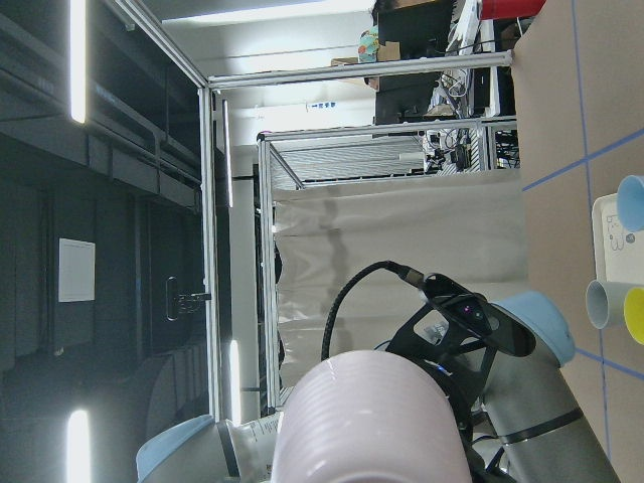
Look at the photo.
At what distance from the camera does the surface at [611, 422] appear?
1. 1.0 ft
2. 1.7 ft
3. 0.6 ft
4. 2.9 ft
4.
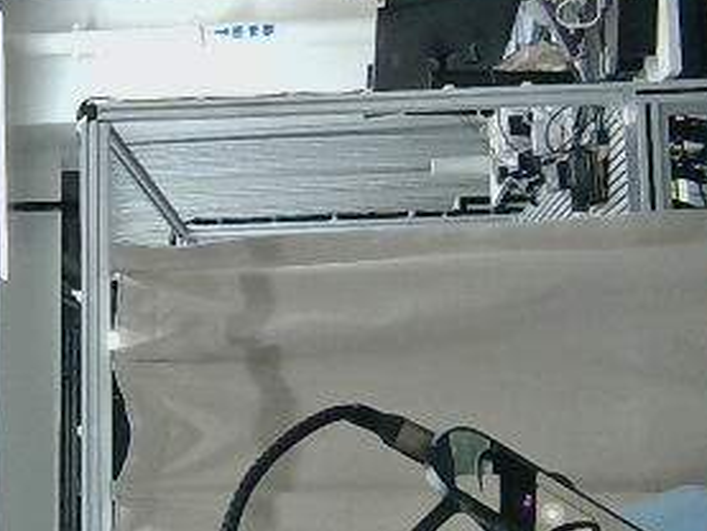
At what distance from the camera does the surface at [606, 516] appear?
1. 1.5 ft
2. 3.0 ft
1.
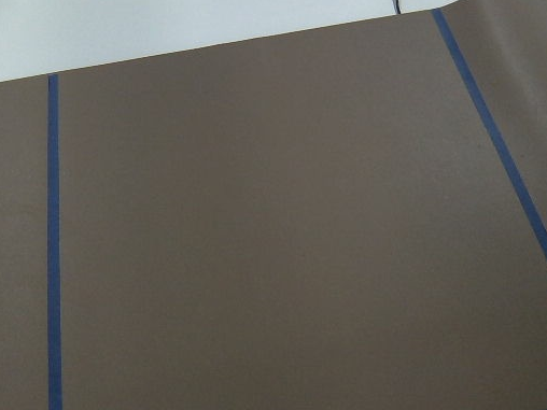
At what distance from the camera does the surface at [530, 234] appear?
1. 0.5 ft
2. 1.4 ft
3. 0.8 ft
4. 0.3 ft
2.
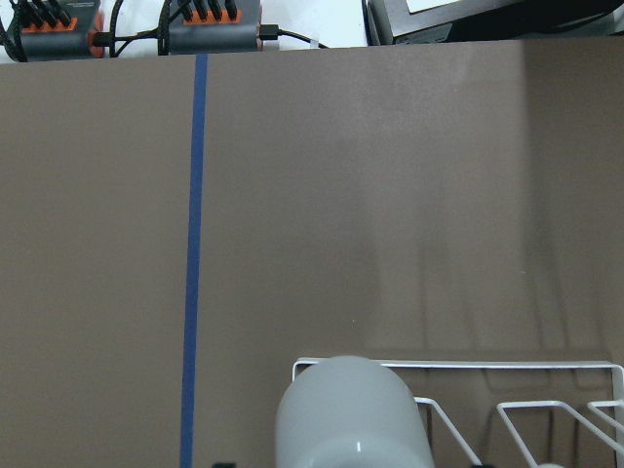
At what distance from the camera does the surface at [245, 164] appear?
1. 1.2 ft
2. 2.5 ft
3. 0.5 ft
1.
